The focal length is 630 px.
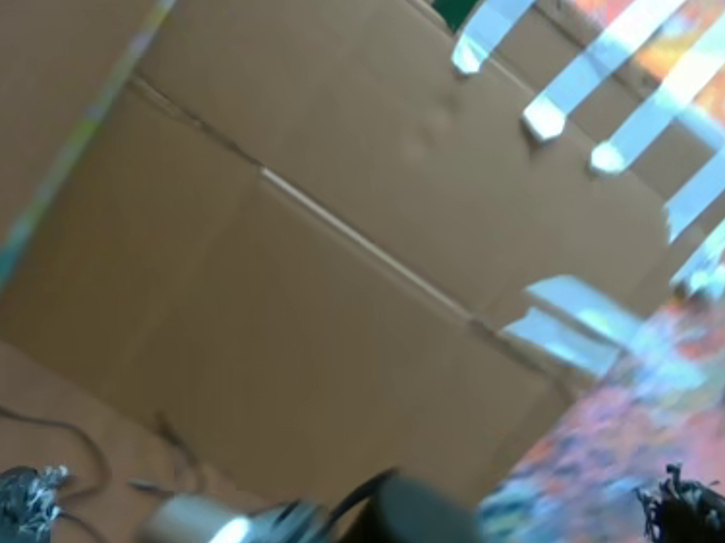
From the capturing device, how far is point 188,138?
84.6 cm

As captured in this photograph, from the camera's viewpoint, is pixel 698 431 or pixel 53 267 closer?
pixel 53 267

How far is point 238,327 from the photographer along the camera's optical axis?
0.930m

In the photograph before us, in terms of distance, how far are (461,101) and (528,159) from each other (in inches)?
4.82

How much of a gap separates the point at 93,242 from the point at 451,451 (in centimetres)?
62.8

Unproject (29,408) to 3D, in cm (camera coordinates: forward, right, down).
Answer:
(85.2, -45.6, 18.8)

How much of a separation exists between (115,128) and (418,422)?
2.019 ft

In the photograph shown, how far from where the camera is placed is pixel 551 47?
2.692 feet

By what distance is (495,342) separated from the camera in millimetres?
941

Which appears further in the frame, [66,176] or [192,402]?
[192,402]

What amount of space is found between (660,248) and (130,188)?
75.3cm

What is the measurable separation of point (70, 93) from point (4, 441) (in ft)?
1.426

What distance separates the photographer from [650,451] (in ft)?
3.287

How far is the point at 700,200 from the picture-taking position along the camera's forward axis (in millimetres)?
883

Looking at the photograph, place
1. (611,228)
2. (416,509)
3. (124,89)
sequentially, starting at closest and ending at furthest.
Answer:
(416,509) < (124,89) < (611,228)

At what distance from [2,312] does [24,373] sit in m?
0.100

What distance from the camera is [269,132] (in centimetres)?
84.4

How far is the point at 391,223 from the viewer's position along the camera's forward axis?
884mm

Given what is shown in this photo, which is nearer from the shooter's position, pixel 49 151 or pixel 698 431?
pixel 49 151

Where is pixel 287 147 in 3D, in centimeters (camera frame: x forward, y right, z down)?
(85.0, -10.2, -16.7)

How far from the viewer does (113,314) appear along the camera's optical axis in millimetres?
926

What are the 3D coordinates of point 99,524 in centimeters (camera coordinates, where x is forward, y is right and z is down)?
(76.0, -32.3, 31.1)

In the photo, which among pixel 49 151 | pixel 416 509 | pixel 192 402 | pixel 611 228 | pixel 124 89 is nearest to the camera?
pixel 416 509
